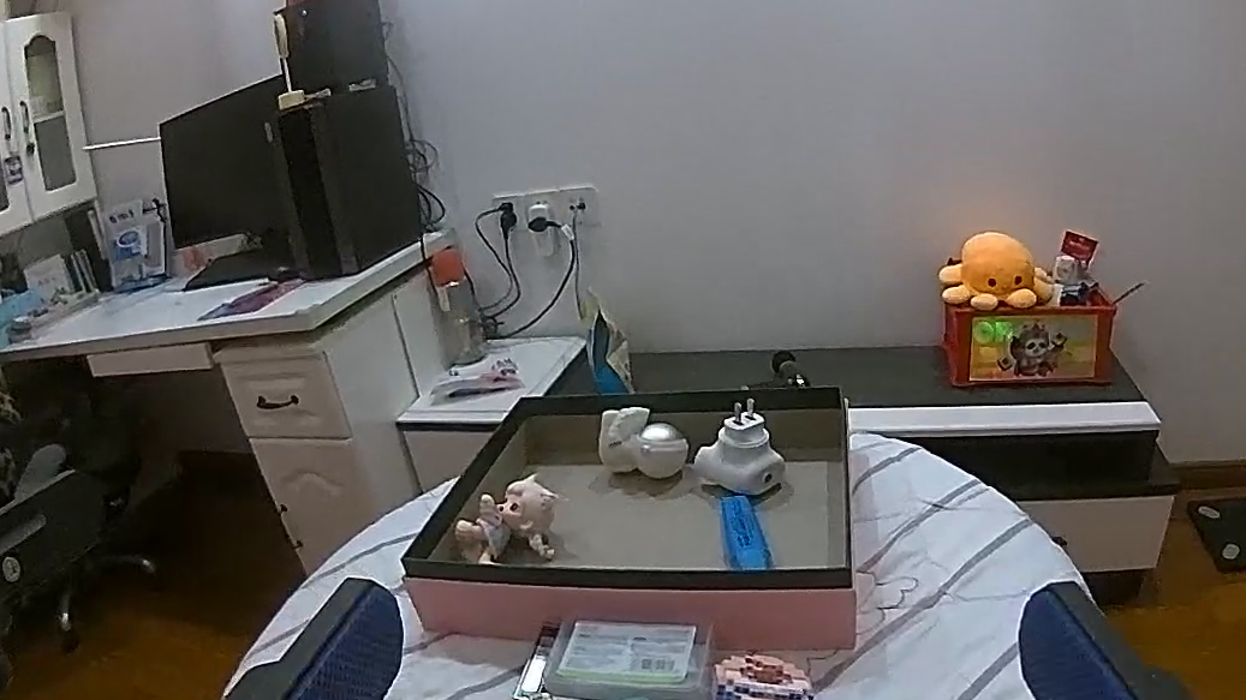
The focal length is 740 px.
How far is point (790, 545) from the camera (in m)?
0.50
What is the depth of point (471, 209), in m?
1.61
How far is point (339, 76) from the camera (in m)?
1.26
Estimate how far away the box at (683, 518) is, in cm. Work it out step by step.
True size: about 29.5 cm
Edges: (429, 518), (850, 518)
Size in the image = 850 - 429 = 421 px
Distance from the camera = focal length * true size / size in the image = 740 * 29.5 / 421 = 51.9 cm
